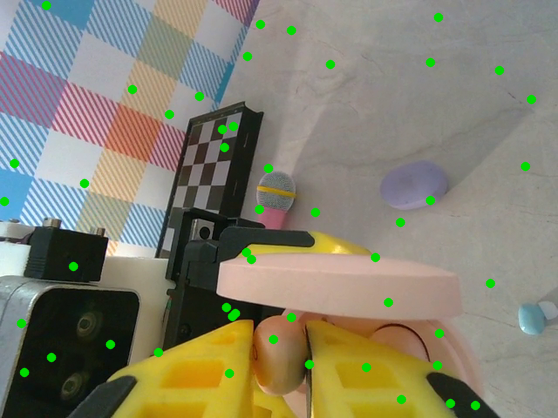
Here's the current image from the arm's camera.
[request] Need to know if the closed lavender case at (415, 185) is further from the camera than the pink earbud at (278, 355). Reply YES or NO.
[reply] YES
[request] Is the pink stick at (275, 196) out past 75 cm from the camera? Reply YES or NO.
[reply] NO
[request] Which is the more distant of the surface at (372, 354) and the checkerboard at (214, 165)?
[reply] the checkerboard at (214, 165)
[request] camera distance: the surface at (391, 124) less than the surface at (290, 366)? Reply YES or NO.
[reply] NO
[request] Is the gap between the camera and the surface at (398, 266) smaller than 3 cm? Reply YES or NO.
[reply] NO
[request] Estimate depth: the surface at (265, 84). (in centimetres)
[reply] roughly 58.6 cm
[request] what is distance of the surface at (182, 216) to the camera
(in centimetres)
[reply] roughly 15.9 cm
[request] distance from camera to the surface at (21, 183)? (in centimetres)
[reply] roughly 57.5 cm
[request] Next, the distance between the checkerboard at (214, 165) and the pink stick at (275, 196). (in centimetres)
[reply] roughly 17.1 cm
